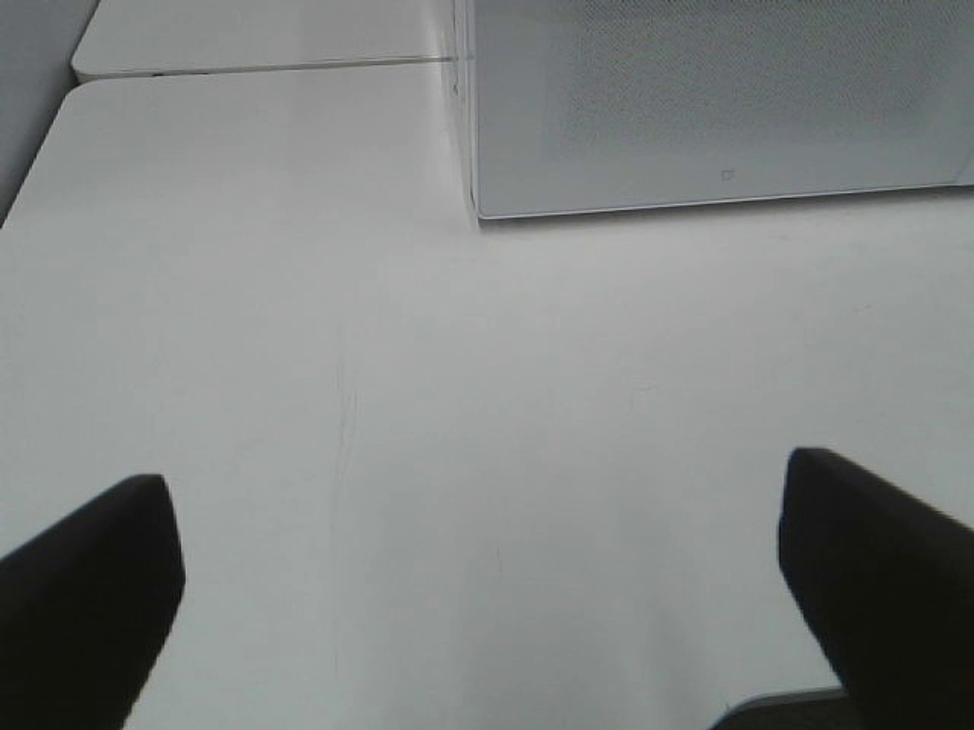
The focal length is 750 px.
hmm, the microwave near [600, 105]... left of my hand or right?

right

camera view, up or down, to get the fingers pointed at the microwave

up

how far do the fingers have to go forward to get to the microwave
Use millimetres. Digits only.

381

